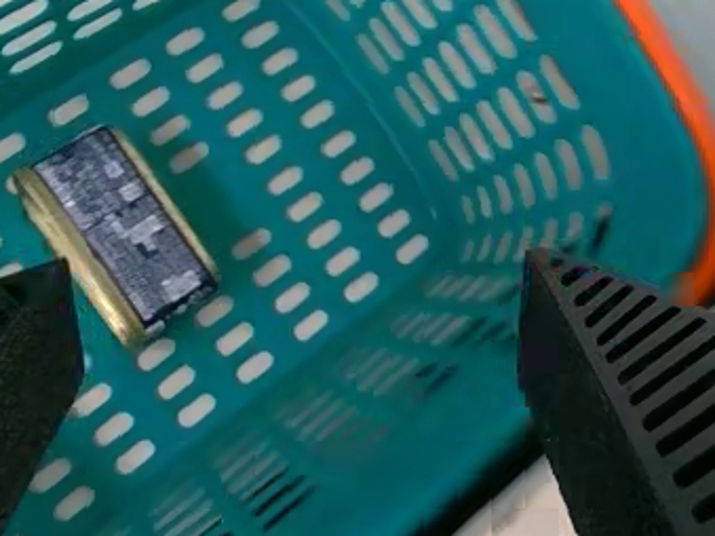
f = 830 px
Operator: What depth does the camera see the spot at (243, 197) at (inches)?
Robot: 16.5in
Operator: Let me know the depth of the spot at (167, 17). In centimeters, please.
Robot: 41.4cm
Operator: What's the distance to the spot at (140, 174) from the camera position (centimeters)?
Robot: 38.4cm
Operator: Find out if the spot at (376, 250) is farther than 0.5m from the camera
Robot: No
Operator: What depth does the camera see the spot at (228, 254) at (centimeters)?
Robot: 41.3cm
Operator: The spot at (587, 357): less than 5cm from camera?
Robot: No
